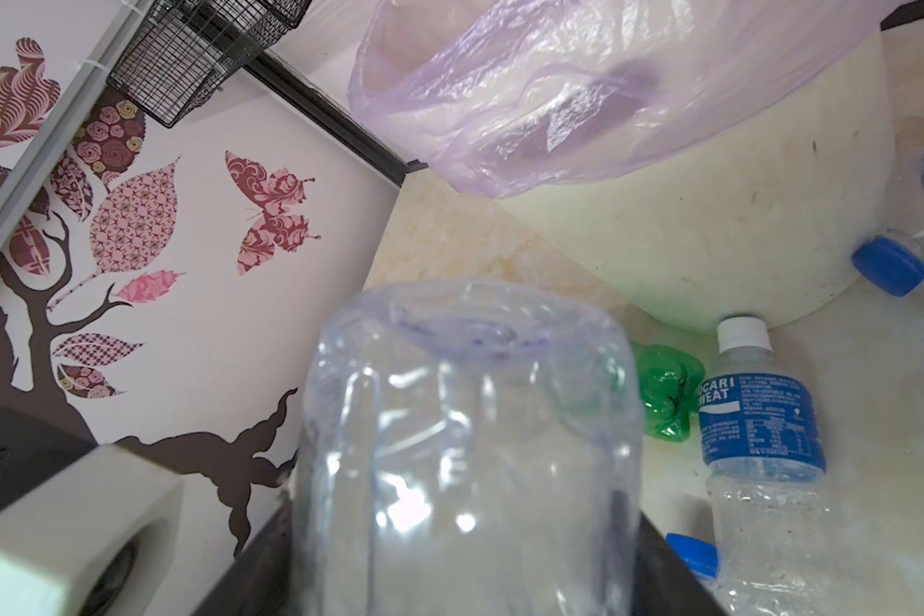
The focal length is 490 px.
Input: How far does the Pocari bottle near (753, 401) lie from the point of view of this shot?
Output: ~11.4in
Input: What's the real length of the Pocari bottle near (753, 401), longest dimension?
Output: ~3.8in
